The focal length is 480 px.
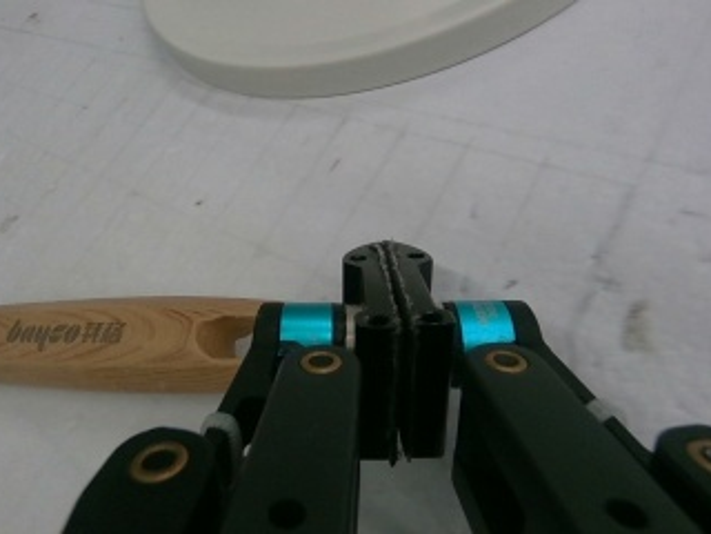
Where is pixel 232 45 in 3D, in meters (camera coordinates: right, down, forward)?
(-0.041, -0.074, 0.159)

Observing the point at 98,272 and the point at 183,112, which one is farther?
the point at 183,112

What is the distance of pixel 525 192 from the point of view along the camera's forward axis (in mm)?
115

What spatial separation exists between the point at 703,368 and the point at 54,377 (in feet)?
0.459

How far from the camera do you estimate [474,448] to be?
69 millimetres

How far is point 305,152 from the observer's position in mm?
142

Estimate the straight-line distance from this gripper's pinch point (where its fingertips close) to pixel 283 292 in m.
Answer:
0.024

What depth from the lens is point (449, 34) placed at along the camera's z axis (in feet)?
0.438

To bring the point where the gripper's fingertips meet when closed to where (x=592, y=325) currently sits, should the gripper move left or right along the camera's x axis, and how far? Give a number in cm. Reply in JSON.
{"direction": "right", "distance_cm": 4.3}

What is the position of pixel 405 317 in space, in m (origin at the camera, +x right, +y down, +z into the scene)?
(0.008, 0.008, 0.075)

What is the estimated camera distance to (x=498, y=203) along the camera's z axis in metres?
0.116

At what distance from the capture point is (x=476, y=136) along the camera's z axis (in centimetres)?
12.7

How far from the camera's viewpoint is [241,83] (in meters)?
0.160

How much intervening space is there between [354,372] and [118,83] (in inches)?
7.16

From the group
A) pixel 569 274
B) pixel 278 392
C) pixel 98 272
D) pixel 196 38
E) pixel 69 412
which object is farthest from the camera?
pixel 196 38

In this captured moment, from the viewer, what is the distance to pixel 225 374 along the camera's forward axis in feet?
0.336

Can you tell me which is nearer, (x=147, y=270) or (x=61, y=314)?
(x=61, y=314)

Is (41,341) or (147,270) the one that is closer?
(41,341)

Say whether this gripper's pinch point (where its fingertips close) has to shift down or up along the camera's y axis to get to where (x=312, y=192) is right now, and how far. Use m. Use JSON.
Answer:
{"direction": "up", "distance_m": 0.027}

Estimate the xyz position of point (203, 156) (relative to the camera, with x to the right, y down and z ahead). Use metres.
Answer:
(-0.050, -0.036, 0.155)

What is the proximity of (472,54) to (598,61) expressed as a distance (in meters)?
0.033

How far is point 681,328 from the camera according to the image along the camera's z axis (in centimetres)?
9.3

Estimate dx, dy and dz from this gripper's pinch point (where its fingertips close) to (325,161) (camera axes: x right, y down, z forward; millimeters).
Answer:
(-12, -37, 26)

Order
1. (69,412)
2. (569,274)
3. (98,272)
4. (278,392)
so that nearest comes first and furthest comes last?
(278,392) → (569,274) → (69,412) → (98,272)

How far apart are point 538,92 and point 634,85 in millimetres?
22

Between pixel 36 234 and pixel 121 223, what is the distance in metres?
0.037
